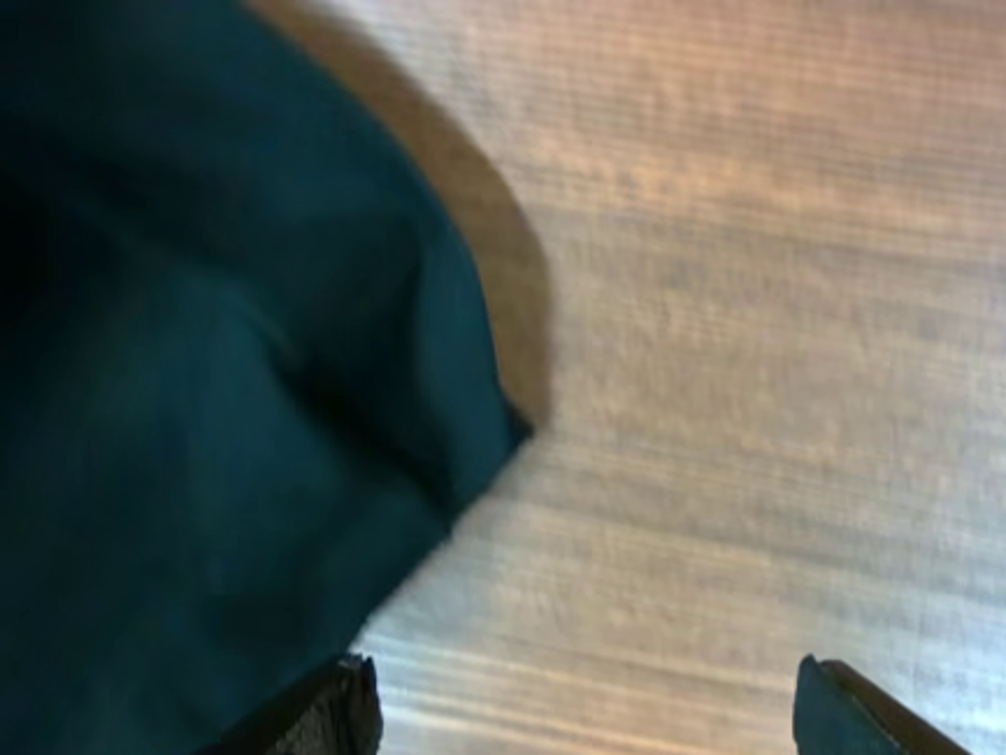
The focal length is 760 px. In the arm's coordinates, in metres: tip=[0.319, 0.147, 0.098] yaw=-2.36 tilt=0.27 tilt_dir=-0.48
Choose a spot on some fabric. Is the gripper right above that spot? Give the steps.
Fabric: at (156, 486)
Spot straight below the gripper: (622, 475)
Offset right in the picture ≈ -0.134 m
Offset up in the picture ≈ -0.008 m
Picture right, in the arm's axes = (cos(yaw), sin(yaw)) = (cos(-2.36), sin(-2.36)) = (-0.710, -0.704)
Picture up, in the arm's axes = (-sin(yaw), cos(yaw)) = (0.704, -0.710)
Move = offset right · picture right + offset up · picture up = -0.134 · (-0.710, -0.704) + (-0.008) · (0.704, -0.710) = (0.090, 0.100) m
Target = tip + move = (0.319, 0.147) + (0.090, 0.100) = (0.409, 0.247) m
Length of the move = √(0.090² + 0.100²) = 0.135 m
Lined up (within 0.02 m)? 0.135 ≥ 0.02, so no
